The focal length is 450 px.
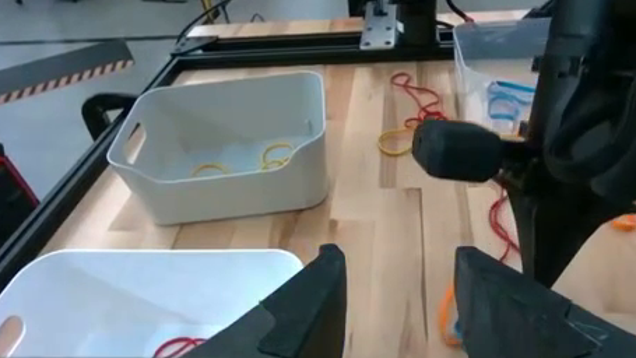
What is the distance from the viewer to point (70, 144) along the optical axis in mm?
2278

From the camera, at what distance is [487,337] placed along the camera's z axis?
8.1 cm

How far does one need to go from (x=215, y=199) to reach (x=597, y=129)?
1.045 ft

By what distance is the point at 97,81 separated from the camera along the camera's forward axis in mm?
2777

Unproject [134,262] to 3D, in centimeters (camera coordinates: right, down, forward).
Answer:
(-12.3, 5.7, 31.9)

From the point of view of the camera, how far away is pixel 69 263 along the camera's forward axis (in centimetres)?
32.8

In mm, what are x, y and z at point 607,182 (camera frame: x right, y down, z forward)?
(131, 2, 192)

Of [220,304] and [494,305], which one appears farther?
[220,304]

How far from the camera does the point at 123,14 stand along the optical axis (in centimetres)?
363.0

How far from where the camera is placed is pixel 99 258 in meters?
0.322

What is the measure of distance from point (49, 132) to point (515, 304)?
8.899 ft

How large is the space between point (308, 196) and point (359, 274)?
0.313 feet

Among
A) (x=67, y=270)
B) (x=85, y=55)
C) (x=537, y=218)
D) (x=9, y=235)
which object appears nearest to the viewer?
(x=537, y=218)

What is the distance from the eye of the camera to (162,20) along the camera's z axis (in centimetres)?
344.0

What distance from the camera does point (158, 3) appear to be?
12.310 feet

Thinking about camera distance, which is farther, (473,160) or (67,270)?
(67,270)

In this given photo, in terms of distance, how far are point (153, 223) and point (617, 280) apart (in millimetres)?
416

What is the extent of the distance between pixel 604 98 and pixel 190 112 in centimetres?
41.8

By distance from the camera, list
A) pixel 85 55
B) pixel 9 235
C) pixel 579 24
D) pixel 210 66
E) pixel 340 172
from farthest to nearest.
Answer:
pixel 85 55 → pixel 9 235 → pixel 210 66 → pixel 340 172 → pixel 579 24

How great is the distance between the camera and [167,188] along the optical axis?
0.417 metres

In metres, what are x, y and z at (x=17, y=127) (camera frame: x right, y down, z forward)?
(-1.540, -0.261, 2.475)

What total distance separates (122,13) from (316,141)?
380.8 centimetres

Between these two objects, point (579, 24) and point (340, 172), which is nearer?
point (579, 24)
